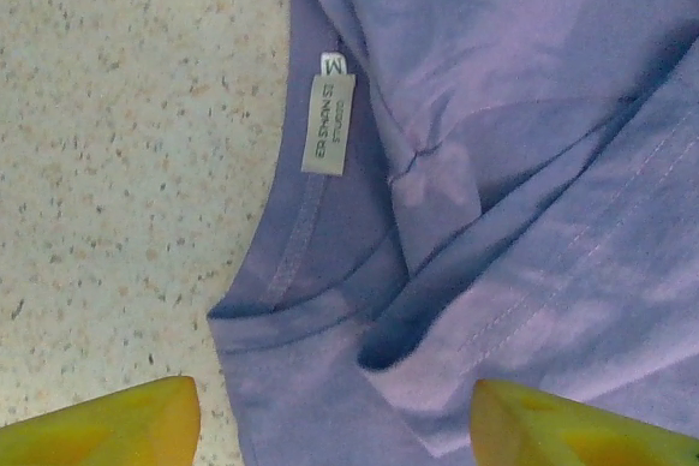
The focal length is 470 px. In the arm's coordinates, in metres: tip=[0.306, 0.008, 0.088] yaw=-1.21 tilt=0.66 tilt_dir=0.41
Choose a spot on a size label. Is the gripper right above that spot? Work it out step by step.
Size label: at (333, 64)
Spot straight below the gripper: (342, 366)
Error right in the image ≈ -0.004 m
Error up in the image ≈ 0.117 m
Image right, in the arm's axes = (cos(yaw), sin(yaw)) = (cos(-1.21), sin(-1.21)) = (0.353, -0.936)
Image up, in the arm's axes = (-sin(yaw), cos(yaw)) = (0.936, 0.353)
Move = error right × image right + error up × image up = -0.004 × (0.353, -0.936) + 0.117 × (0.936, 0.353) = (0.108, 0.045) m
Target = tip + move = (0.306, 0.008) + (0.108, 0.045) = (0.414, 0.053) m
Length of the move = √(0.108² + 0.045²) = 0.117 m
Lined up (within 0.02 m)? 0.117 ≥ 0.02, so no
